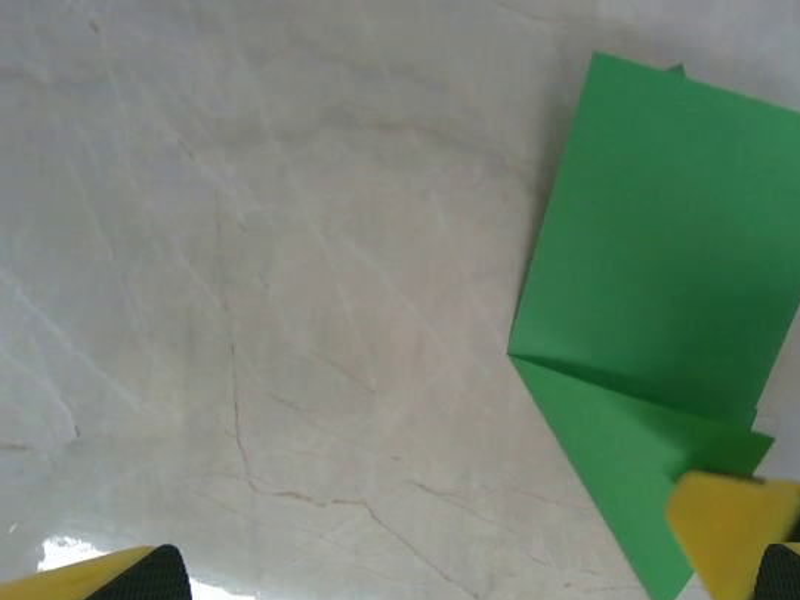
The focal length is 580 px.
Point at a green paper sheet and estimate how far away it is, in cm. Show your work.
Location: (695, 203)
Opposite edges: (597, 504), (732, 93)
Apparent size = √((732 - 597)² + (504 - 93)²) = 433 px
Actual size ≈ 15.0 cm
Distance = focal length × actual size / apparent size = 580 × 15.0 / 433 = 20.1 cm
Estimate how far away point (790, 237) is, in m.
0.197
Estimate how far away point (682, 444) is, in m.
0.204
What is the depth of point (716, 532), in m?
0.148
